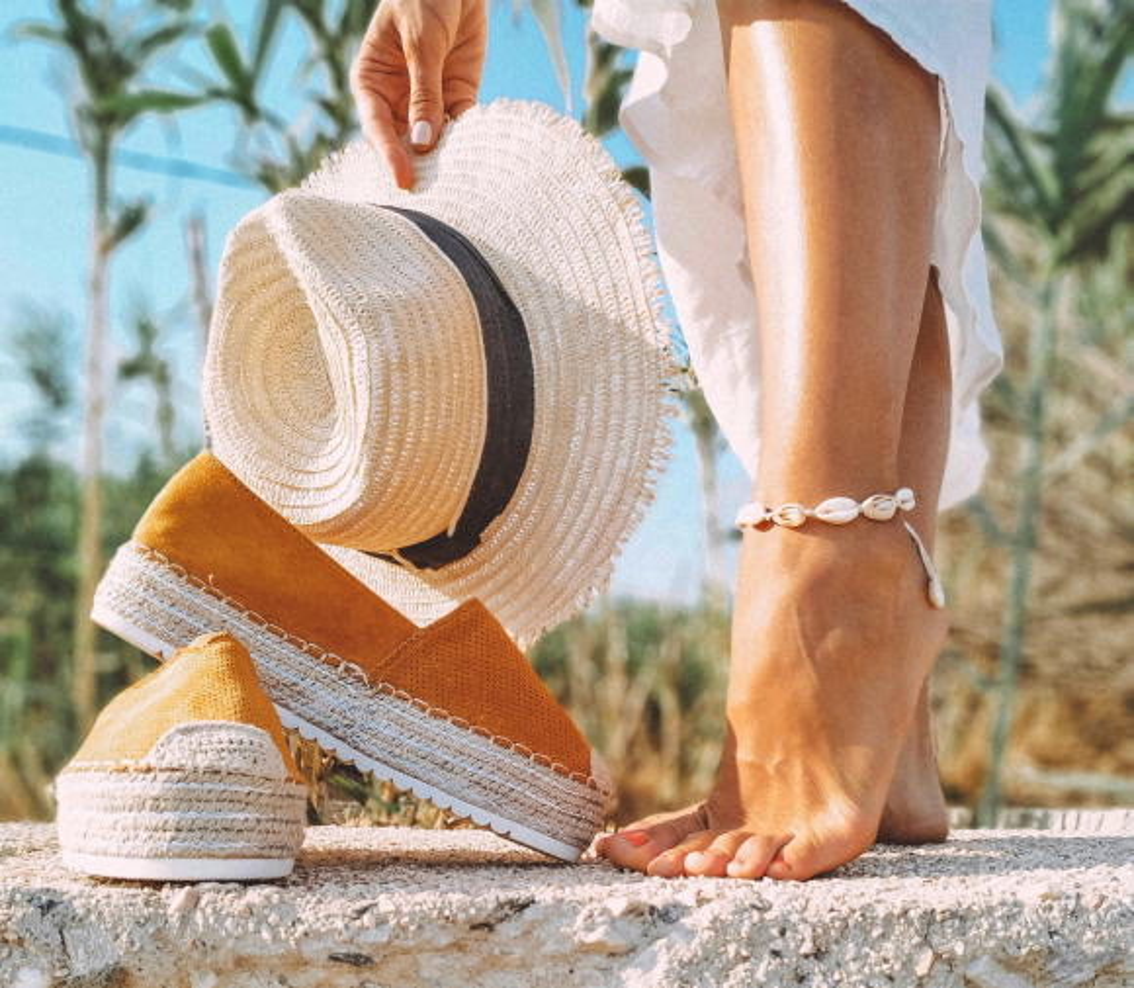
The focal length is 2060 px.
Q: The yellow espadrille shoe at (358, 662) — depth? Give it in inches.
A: 37.2
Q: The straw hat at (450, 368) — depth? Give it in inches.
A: 40.3
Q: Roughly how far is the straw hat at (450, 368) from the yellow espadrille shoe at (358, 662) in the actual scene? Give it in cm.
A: 16.5
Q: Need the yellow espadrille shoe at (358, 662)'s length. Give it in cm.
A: 24.9
